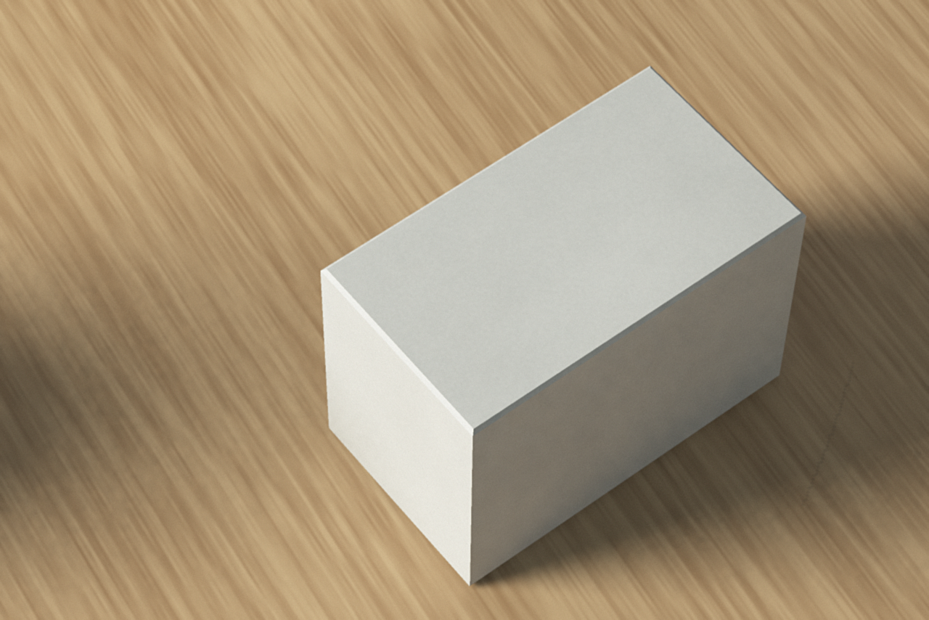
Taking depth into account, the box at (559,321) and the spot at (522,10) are 13.7 cm apart.
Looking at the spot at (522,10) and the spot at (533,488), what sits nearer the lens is the spot at (533,488).
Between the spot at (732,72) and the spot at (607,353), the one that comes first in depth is the spot at (607,353).
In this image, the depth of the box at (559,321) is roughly 57.8 cm.
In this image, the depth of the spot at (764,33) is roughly 69.3 cm.
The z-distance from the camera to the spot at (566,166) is 59.8 cm.
